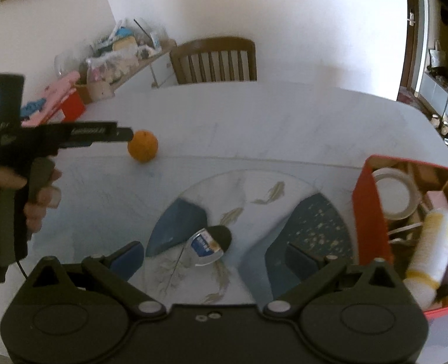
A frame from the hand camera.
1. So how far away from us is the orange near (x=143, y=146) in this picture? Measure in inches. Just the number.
13.3
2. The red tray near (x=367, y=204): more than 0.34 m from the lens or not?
no
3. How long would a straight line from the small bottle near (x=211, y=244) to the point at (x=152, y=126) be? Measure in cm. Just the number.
32.1
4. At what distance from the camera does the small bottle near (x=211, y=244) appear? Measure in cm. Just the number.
22.4
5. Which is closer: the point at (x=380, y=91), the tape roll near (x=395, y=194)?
tape roll near (x=395, y=194)
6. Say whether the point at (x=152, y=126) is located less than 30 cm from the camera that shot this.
no
